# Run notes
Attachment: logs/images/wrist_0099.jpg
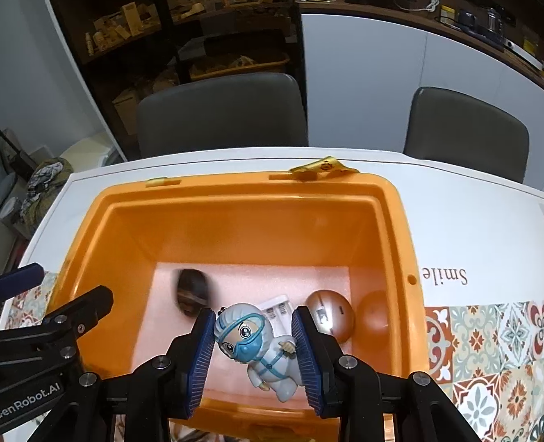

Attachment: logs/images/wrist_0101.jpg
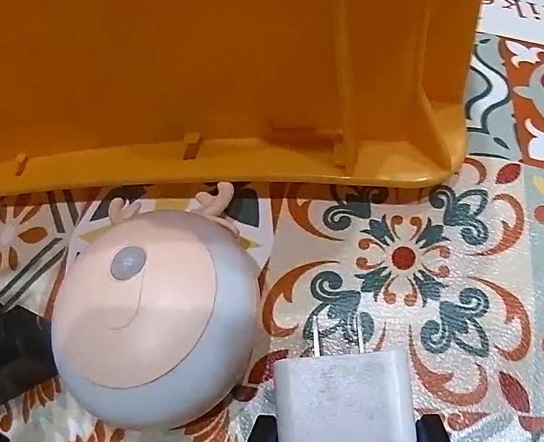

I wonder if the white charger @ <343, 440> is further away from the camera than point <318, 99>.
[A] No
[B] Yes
[A] No
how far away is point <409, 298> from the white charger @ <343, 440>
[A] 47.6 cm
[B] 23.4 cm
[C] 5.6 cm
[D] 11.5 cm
[C] 5.6 cm
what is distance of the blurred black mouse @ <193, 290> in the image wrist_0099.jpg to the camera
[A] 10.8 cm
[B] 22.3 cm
[B] 22.3 cm
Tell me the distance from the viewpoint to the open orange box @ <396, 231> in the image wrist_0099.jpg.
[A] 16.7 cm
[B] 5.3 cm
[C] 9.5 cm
[A] 16.7 cm
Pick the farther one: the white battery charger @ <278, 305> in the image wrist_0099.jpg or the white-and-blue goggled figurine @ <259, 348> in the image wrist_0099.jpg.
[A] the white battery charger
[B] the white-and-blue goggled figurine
[A] the white battery charger
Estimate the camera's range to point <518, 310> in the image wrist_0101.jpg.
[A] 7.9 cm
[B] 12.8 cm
[B] 12.8 cm
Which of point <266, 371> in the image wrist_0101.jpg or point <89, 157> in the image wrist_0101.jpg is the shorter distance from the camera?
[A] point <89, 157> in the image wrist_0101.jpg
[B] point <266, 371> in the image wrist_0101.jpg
[B] point <266, 371> in the image wrist_0101.jpg
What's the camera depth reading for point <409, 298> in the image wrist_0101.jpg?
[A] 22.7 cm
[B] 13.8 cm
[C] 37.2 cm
[B] 13.8 cm
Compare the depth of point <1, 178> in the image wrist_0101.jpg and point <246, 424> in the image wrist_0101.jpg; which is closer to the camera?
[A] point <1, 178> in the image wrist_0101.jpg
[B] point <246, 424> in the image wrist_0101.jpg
[B] point <246, 424> in the image wrist_0101.jpg
